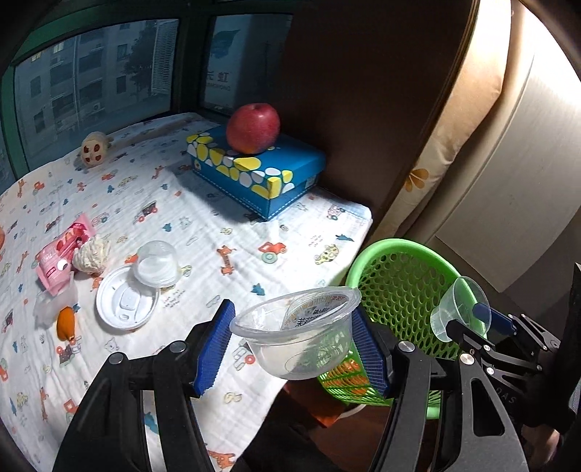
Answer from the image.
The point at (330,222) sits 38.6 cm from the camera.
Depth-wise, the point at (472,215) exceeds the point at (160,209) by 13.9 cm.
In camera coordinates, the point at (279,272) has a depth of 30.0 cm.
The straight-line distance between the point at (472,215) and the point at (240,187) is 61.3 cm.
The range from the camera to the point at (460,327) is 13.9 cm.
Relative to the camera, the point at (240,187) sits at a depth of 35.0 cm.
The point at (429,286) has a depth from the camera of 34.7 cm.
